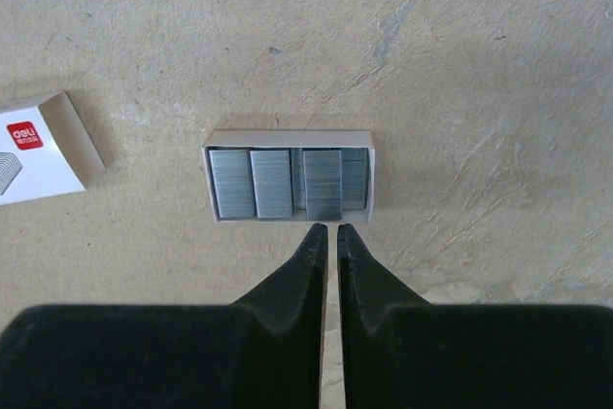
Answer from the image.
**What lateral offset separates the white box at (7, 153) from the gripper's fingertips? Roughly is fine. Use a full sentence.**
The horizontal offset in the image from the tool tip to the white box at (7, 153) is 10 cm left.

**What's the depth of the white box at (7, 153) in this frame? Roughly is fine. Use a full sentence.**
In camera coordinates, the white box at (7, 153) has a depth of 13 cm.

